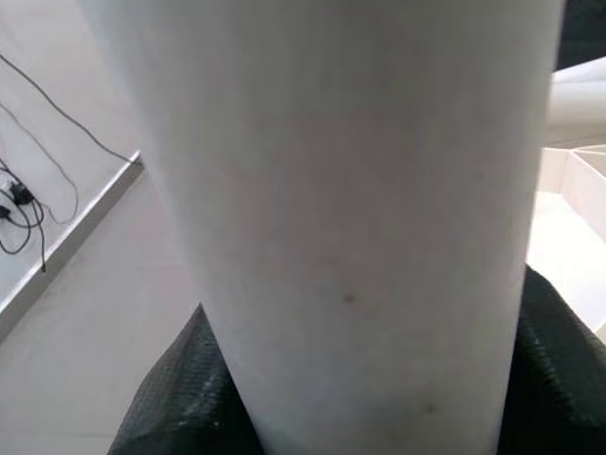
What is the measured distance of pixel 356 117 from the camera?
4.6 centimetres

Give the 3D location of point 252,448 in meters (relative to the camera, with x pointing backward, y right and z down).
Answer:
(-0.063, -0.007, 0.029)

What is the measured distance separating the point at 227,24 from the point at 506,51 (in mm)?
27

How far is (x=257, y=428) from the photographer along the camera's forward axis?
0.063 m

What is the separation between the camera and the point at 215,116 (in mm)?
48

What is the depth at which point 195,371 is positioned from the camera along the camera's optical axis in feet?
0.204

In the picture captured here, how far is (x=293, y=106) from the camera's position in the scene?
0.046 meters

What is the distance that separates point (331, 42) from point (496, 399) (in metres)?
0.046

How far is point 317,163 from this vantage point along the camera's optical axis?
48 mm

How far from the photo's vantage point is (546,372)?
5.8 centimetres

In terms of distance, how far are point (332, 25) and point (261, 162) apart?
0.015m

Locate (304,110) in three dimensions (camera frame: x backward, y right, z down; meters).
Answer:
(-0.046, 0.000, -0.011)

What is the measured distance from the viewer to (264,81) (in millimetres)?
46

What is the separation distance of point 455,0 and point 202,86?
0.025m

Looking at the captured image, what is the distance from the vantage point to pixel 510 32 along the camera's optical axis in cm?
4.5

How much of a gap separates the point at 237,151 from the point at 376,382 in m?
0.029

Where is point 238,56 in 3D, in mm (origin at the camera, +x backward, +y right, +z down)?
(-45, -6, -16)
